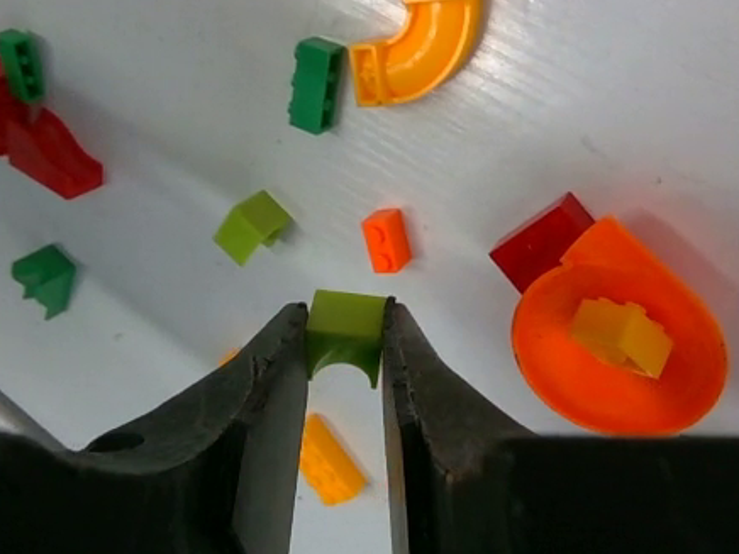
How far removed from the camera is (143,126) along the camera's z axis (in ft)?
0.725

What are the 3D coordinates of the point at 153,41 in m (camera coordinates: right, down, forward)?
(-0.067, -0.073, 0.202)

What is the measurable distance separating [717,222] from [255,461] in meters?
0.114

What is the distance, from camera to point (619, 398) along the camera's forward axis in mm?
161

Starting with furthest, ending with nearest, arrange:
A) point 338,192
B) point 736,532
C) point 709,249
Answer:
point 338,192, point 709,249, point 736,532

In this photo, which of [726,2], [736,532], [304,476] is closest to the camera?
[736,532]

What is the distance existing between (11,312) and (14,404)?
75mm

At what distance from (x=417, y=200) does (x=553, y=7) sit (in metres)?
0.061

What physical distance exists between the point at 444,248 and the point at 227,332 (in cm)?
10.0

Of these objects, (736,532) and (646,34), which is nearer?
(736,532)

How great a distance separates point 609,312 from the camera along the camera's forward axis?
152mm

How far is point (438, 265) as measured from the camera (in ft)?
0.617

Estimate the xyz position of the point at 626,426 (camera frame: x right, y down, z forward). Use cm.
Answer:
(6.1, 3.5, 16.1)

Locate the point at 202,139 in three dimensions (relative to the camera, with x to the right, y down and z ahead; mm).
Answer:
(-53, -44, 211)

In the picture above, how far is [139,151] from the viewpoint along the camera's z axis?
22.7cm

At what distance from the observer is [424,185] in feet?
0.586

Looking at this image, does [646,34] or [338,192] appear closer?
[646,34]

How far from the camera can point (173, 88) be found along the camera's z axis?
20.7 cm

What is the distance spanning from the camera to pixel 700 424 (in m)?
0.170

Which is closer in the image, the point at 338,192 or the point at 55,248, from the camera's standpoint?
the point at 338,192

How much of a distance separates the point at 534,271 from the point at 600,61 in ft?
0.167

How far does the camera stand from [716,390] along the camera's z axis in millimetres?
144

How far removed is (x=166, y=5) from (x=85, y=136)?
2.69 inches
